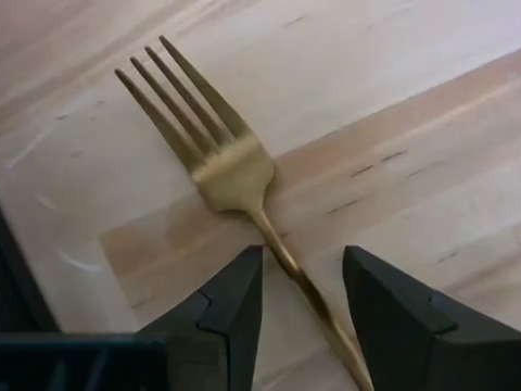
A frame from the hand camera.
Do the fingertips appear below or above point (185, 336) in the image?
above
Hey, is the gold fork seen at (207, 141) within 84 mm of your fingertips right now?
yes
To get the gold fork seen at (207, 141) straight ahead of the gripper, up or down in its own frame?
up
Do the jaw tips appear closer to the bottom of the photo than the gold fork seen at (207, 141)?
yes
